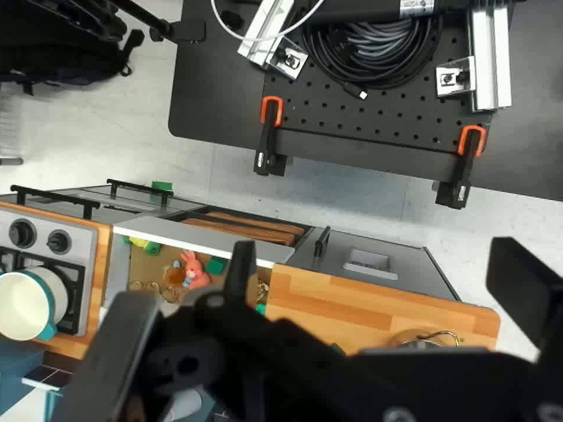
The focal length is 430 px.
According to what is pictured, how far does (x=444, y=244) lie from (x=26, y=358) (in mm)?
1048

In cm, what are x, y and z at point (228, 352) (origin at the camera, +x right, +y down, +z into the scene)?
(-1.2, 3.3, 10.1)

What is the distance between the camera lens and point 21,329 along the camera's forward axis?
32.65 inches

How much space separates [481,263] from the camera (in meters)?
1.22

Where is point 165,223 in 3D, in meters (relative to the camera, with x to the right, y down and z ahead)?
(-0.254, 0.026, 0.959)

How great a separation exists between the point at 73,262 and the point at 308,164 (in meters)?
0.70

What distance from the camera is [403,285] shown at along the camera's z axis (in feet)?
2.57

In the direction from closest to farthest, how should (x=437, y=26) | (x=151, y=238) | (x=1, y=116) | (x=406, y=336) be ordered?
(x=437, y=26) → (x=406, y=336) → (x=151, y=238) → (x=1, y=116)

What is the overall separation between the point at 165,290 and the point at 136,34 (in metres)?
0.88

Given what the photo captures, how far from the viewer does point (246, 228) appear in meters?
1.10

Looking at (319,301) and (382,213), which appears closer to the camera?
(319,301)

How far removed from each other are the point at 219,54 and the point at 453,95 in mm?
332

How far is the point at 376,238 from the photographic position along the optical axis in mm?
1281

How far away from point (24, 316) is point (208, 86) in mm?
584

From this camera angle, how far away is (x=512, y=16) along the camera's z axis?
508mm

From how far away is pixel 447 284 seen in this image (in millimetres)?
875

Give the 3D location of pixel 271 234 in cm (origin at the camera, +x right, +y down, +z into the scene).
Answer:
(-2.5, 5.9, 107.0)

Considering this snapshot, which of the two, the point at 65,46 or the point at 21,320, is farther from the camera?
the point at 65,46

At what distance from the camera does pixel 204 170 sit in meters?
1.40

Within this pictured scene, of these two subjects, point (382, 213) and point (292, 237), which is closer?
point (292, 237)

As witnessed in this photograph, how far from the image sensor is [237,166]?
1.36m

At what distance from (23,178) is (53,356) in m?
0.90

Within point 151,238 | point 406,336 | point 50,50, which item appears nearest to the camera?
point 406,336
